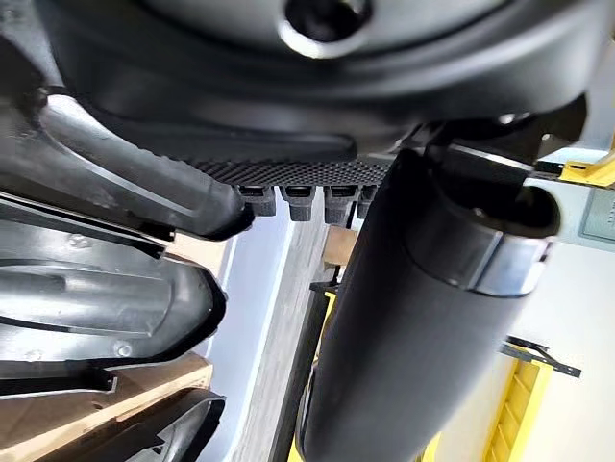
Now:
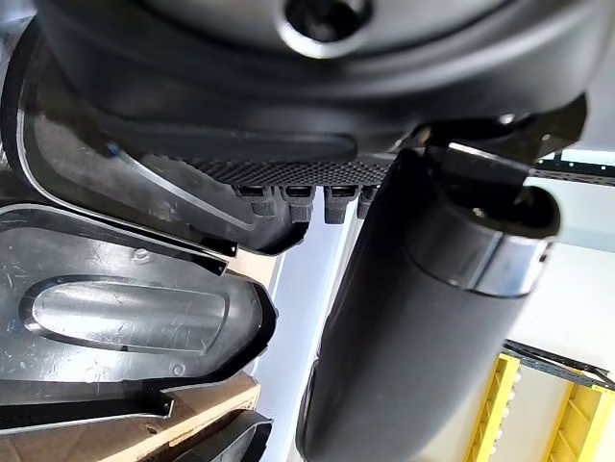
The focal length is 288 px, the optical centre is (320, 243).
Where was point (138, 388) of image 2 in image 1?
[83, 367]
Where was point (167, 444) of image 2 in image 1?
[114, 419]
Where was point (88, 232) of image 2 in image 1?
[20, 217]
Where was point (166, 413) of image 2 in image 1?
[109, 388]
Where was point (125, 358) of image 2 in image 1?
[66, 339]
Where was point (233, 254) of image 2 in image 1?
[172, 239]
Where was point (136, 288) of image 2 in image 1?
[75, 272]
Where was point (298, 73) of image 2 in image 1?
on the gripper
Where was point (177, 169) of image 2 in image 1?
[111, 155]
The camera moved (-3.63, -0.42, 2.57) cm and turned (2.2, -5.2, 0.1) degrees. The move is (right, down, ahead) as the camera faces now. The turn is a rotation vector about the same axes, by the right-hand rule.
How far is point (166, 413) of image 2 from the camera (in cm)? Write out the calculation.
Same point in image 1: (109, 388)
Lens distortion: small
Corrected for the turn = (109, 388) rotated by (-2.2, 5.2, -0.1) degrees = (143, 393)
Shift in x = 143 - 166 = -23 px
Pixels from centre = 143 - 320 = -177 px
Depth = (focal length * move right - pixels from centre * move ahead) / shift = (288 * (-3.63) - (-177) * 2.57) / (-23) = (-1045.44 - (-454.89)) / (-23) = -590.55 / (-23) = 25.7 cm
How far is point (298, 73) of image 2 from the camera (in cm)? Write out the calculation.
Same point in image 1: it moves with the camera, so can't triangulate
Estimated depth ≈ 4.6 cm
